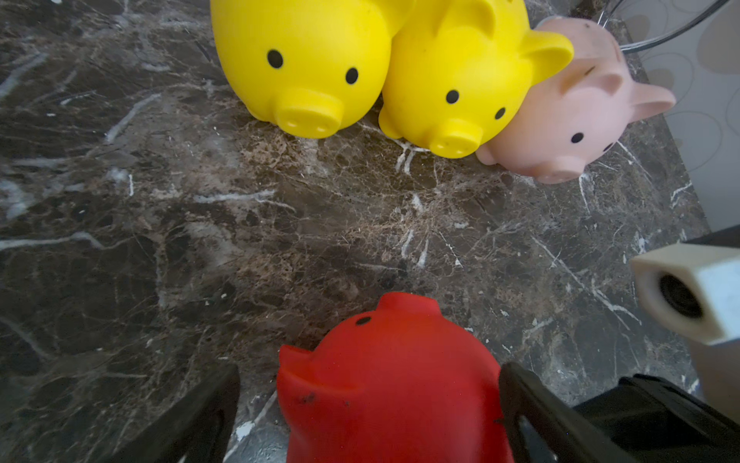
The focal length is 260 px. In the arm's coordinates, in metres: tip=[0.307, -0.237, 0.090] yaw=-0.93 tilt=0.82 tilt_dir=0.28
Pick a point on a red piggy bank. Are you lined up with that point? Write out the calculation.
Red piggy bank: pixel (422, 384)
Where the gripper would land if it went straight down: (322, 349)
Gap right in the image ≈ 0.014 m
Gap up in the image ≈ 0.000 m
Image right, in the arm's axes = (cos(yaw), sin(yaw)) = (cos(-0.93), sin(-0.93)) = (0.598, -0.802)
Image up, in the arm's axes = (-sin(yaw), cos(yaw)) = (0.802, 0.598)
Move = gap right × image right + gap up × image up = 0.014 × (0.598, -0.802) + 0.000 × (0.802, 0.598) = (0.008, -0.011) m
New position = tip + move = (0.307, -0.237) + (0.008, -0.011) = (0.315, -0.248) m
Length of the move = √(0.008² + (-0.011)²) = 0.014 m
Lined up (within 0.02 m)? 0.014 < 0.02, so yes
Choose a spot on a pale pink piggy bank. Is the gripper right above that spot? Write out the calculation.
Pale pink piggy bank: pixel (579, 108)
Where the gripper would land if it went straight down: (322, 349)
Gap right in the image ≈ 0.150 m
Gap up in the image ≈ 0.145 m
Image right, in the arm's axes = (cos(yaw), sin(yaw)) = (cos(-0.93), sin(-0.93)) = (0.598, -0.802)
Image up, in the arm's axes = (-sin(yaw), cos(yaw)) = (0.802, 0.598)
Move = gap right × image right + gap up × image up = 0.150 × (0.598, -0.802) + 0.145 × (0.802, 0.598) = (0.206, -0.034) m
New position = tip + move = (0.307, -0.237) + (0.206, -0.034) = (0.513, -0.271) m
Length of the move = √(0.206² + (-0.034)²) = 0.209 m
Lined up (within 0.02 m)? 0.209 ≥ 0.02, so no
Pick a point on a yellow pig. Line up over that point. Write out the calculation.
Yellow pig: pixel (468, 56)
Where the gripper would land if it went straight down: (322, 349)
Gap right in the image ≈ 0.055 m
Gap up in the image ≈ 0.147 m
Image right, in the arm's axes = (cos(yaw), sin(yaw)) = (cos(-0.93), sin(-0.93)) = (0.598, -0.802)
Image up, in the arm's axes = (-sin(yaw), cos(yaw)) = (0.802, 0.598)
Move = gap right × image right + gap up × image up = 0.055 × (0.598, -0.802) + 0.147 × (0.802, 0.598) = (0.151, 0.044) m
New position = tip + move = (0.307, -0.237) + (0.151, 0.044) = (0.458, -0.193) m
Length of the move = √(0.151² + 0.044²) = 0.157 m
Lined up to begin with (within 0.02 m)? 0.157 ≥ 0.02, so no
